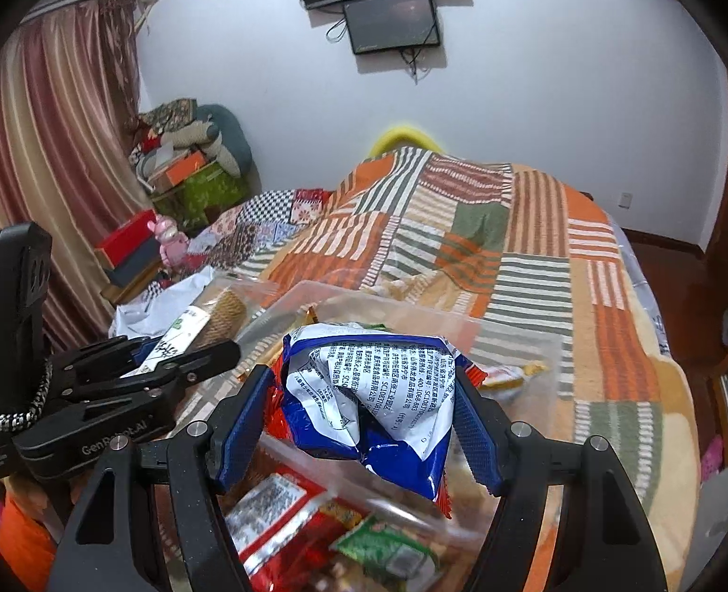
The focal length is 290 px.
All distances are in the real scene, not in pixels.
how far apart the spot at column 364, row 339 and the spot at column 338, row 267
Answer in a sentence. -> The distance from the spot at column 364, row 339 to the spot at column 338, row 267 is 35.3 centimeters.
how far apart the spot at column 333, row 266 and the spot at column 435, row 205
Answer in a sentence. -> The distance from the spot at column 333, row 266 to the spot at column 435, row 205 is 22.3 centimeters.
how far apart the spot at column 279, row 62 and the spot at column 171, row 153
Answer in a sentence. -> The distance from the spot at column 279, row 62 to the spot at column 171, row 153 is 77.1 centimeters.
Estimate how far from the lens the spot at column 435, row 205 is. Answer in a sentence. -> In camera coordinates, the spot at column 435, row 205 has a depth of 50.9 centimeters.
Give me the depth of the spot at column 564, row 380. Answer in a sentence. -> The z-distance from the camera to the spot at column 564, row 380 is 23.3 centimeters.
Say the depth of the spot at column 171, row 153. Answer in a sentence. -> The distance between the camera and the spot at column 171, row 153 comes out to 122.5 centimeters.
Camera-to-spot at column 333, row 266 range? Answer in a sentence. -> Looking through the camera, the spot at column 333, row 266 is about 45.4 centimeters away.
